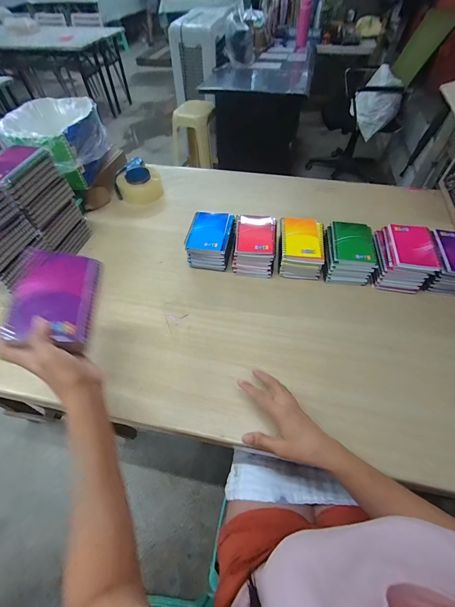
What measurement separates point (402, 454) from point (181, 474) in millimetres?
1008

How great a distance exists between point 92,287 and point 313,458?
37.8 cm

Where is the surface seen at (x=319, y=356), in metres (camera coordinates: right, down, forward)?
(0.180, 0.103, 0.521)

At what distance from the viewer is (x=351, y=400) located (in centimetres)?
47.0

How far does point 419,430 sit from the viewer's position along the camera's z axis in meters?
0.447

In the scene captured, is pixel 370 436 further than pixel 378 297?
No

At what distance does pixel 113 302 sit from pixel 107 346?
11.2 centimetres

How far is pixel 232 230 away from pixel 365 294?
1.140 ft

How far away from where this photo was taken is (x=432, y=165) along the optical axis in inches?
74.45

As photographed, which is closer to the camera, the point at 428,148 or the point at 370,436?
the point at 370,436

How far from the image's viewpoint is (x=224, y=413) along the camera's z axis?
46.0 centimetres

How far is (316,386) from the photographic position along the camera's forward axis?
486 millimetres

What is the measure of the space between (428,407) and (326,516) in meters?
0.272

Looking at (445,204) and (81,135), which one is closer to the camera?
(81,135)

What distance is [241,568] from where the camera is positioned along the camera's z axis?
0.425 meters

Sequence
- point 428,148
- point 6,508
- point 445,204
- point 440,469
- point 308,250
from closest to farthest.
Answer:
point 440,469 < point 308,250 < point 445,204 < point 6,508 < point 428,148

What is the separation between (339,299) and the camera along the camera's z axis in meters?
0.633

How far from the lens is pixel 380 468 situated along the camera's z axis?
41.7 cm

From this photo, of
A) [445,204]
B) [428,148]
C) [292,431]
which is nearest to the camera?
[292,431]

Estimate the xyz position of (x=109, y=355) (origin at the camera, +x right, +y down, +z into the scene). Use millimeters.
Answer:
(-230, 101, 518)

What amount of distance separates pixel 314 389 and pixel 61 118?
0.966 m

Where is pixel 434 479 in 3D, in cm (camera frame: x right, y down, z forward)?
(31.6, 26.8, 40.6)

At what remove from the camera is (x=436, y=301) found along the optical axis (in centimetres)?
62.0
